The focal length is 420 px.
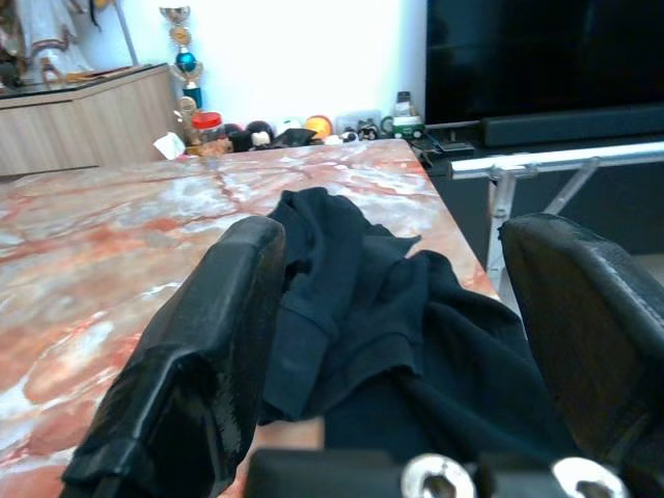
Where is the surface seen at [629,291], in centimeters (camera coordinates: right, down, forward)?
(4.4, 0.6, 6.2)

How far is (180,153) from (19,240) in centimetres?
63.1

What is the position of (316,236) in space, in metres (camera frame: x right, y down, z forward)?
(-0.013, -0.009, 0.320)

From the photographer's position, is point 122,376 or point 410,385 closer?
point 122,376

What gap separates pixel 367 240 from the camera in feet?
1.234

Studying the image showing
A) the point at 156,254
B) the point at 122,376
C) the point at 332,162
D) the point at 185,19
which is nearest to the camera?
the point at 122,376

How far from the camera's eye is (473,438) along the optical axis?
0.224 metres

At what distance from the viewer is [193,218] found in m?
0.587

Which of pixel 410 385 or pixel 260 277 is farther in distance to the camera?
pixel 410 385

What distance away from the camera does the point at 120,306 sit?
1.348 feet

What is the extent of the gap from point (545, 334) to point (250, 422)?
0.058 meters

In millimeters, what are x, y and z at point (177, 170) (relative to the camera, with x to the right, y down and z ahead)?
(-302, -149, 807)

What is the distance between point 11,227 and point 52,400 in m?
0.450

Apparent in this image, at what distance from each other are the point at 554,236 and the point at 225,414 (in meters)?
0.067

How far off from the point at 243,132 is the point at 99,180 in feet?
1.930

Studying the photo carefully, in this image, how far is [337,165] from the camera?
73.9 centimetres

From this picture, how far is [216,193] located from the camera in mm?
666

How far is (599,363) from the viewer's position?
65 millimetres

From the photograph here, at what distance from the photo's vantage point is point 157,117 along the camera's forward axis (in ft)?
3.870

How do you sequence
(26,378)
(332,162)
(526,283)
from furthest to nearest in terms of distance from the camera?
(332,162), (26,378), (526,283)

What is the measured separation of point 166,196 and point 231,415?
26.70 inches

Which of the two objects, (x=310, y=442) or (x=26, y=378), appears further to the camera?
(x=26, y=378)

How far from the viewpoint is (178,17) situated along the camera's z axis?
1225mm
